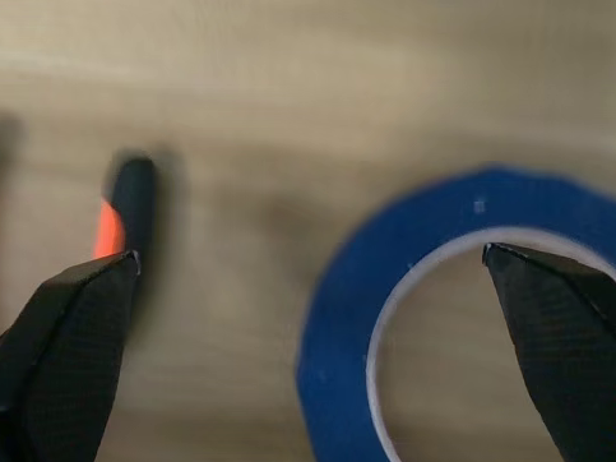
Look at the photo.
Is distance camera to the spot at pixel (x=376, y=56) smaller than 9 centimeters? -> No.
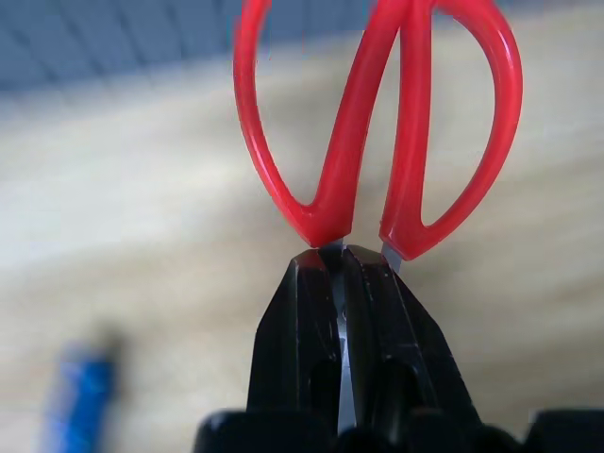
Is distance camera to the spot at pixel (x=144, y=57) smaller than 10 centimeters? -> No.
